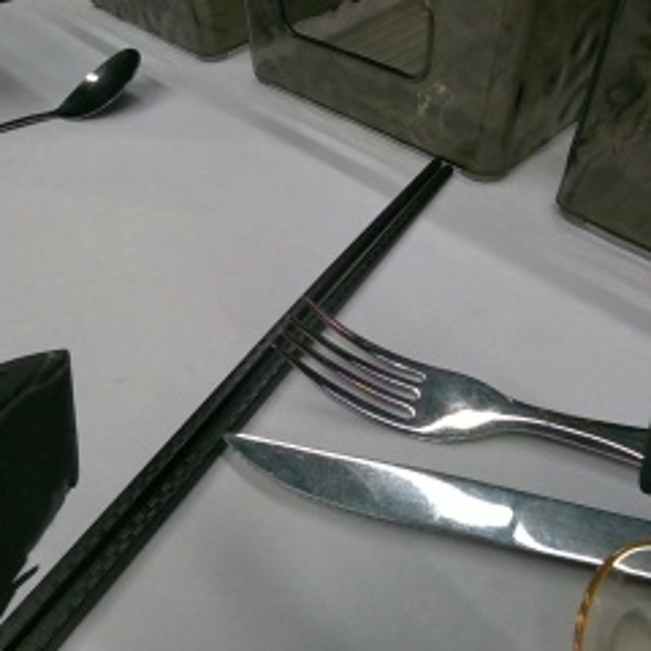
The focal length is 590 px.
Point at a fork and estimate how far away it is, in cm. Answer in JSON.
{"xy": [440, 405], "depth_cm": 16.2}
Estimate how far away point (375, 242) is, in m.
0.210
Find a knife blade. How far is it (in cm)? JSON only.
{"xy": [408, 495], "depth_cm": 14.5}
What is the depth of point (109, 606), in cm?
13.6
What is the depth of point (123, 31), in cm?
36.8
